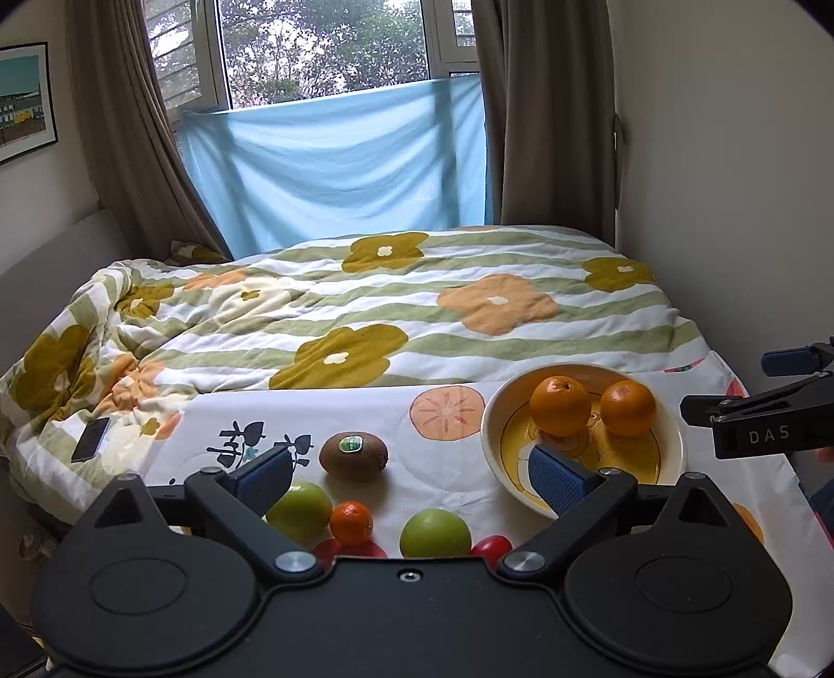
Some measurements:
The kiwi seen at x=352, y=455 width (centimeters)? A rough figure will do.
4 centimeters
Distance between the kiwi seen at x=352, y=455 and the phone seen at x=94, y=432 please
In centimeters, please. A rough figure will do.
79 centimeters
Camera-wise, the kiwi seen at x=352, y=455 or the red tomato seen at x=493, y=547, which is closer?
The red tomato
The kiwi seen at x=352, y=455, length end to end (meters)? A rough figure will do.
0.06 meters
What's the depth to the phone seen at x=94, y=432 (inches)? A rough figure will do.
27 inches
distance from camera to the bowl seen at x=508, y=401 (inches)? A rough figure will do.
15 inches
